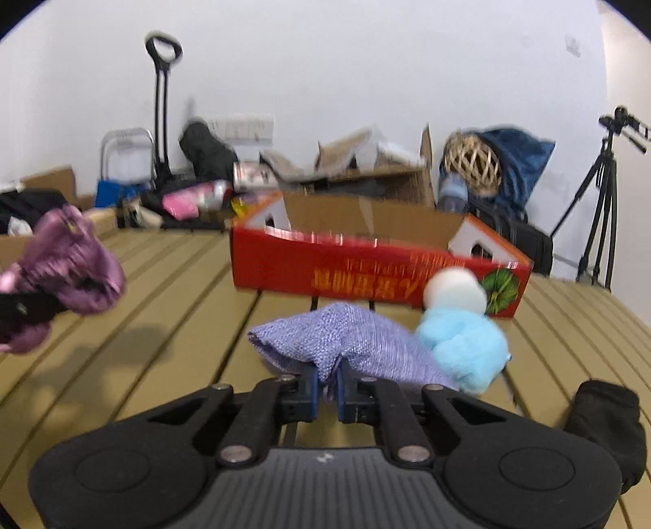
Relative to the camera, is point <354, 326> nearer than point <285, 272>?
A. No
B. Yes
B. Yes
whats closer to the camera point <361, 117> or point <477, 366>
A. point <361, 117>
B. point <477, 366>
B. point <477, 366>
Which is closer: point <491, 66>, point <548, 191>?
A. point <548, 191>
B. point <491, 66>
B. point <491, 66>
Let me know the depth of point <407, 94>.
A. 509 mm
B. 831 mm
B. 831 mm
Let me check the distance from point <477, 366> to point <285, 272>.
A. 203 mm
B. 67 mm
C. 117 mm
A. 203 mm
What distance is there between point <354, 326> and point <548, 191>?
A. 1258 mm
B. 591 mm
A. 1258 mm
